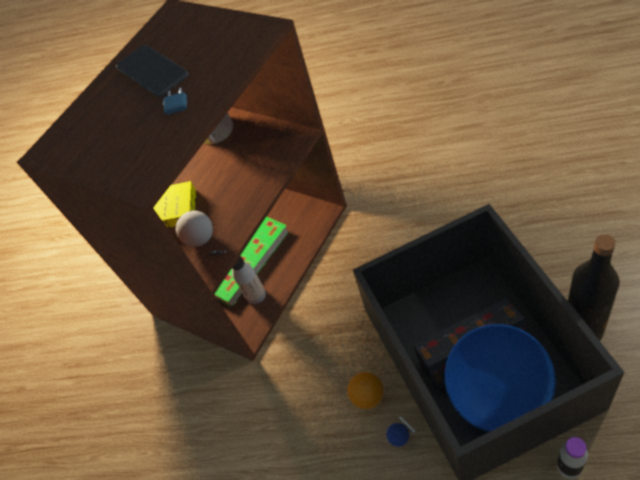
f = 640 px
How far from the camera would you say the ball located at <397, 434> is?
Approximately 1173 mm.
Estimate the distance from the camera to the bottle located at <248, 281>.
Approximately 1364 mm.
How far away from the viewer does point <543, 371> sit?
Approximately 1151 mm.
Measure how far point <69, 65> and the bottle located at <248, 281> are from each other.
Approximately 1231 mm.
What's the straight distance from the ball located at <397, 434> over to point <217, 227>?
Approximately 511 mm.
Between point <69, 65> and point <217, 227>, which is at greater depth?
Point <69, 65>.
